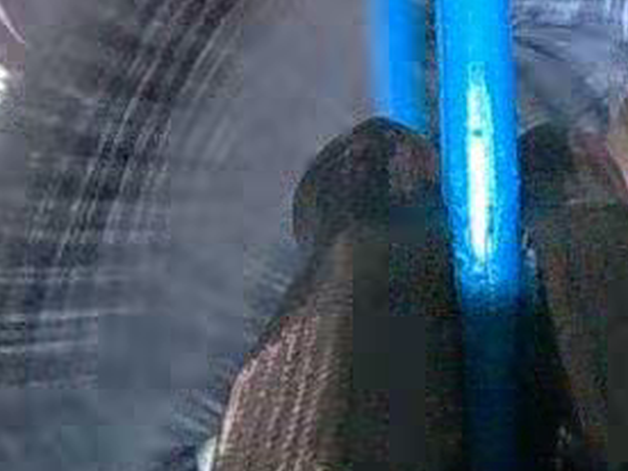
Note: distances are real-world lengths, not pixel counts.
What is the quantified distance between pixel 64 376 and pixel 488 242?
0.294 feet

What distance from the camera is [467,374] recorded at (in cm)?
6.9

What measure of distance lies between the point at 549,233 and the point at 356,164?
0.066 feet

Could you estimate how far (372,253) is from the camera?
71 mm

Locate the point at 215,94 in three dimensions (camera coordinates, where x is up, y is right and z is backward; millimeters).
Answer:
(25, -17, -160)

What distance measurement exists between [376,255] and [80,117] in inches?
3.26

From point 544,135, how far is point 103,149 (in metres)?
0.082

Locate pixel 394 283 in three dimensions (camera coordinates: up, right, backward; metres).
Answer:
(-0.003, 0.006, -0.070)

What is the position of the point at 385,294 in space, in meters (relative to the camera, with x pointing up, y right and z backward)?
(-0.004, 0.005, -0.069)

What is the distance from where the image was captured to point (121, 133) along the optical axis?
149mm

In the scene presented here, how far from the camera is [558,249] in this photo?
0.067m

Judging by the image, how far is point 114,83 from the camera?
144 mm

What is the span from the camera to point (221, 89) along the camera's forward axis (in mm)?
161

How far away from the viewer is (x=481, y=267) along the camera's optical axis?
0.239ft

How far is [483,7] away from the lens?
0.272 feet

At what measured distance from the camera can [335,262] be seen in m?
0.070

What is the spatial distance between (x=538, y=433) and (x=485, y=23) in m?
0.037
